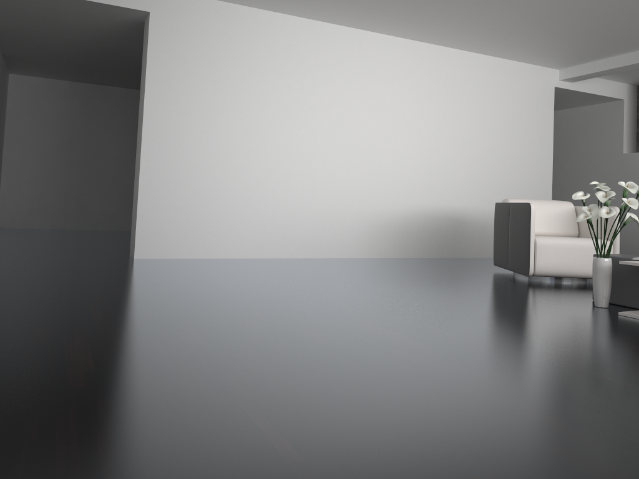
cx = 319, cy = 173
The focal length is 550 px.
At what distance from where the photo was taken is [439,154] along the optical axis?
645 centimetres

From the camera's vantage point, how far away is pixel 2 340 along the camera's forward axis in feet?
6.82

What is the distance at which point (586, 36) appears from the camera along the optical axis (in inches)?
233

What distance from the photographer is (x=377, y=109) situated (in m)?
6.10

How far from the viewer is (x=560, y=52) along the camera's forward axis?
6.54 metres

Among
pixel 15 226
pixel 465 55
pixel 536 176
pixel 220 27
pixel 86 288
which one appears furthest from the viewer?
pixel 15 226

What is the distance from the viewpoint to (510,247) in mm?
4920

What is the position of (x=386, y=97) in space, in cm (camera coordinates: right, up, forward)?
(75, 85, 615)

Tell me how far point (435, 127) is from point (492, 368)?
4.65 metres

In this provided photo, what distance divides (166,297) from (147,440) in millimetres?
1880

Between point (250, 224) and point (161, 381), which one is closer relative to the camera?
point (161, 381)

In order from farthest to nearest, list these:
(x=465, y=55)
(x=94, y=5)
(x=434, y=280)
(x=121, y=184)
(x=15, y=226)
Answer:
(x=121, y=184)
(x=15, y=226)
(x=465, y=55)
(x=94, y=5)
(x=434, y=280)

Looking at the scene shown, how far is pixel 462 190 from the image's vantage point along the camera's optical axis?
6.59 metres

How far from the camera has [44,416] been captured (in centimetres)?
140

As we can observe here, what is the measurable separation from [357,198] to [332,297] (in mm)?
2636

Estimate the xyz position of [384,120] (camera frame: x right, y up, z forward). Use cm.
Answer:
(72, 60, 613)

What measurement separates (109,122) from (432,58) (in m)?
5.16

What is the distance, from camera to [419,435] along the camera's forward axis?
1393 millimetres

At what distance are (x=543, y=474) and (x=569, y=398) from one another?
588mm

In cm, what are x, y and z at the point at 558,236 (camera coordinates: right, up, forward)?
(207, -55, 474)

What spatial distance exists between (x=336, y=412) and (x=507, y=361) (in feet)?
2.98

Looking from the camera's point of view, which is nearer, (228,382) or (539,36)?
(228,382)

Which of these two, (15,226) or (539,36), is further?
(15,226)
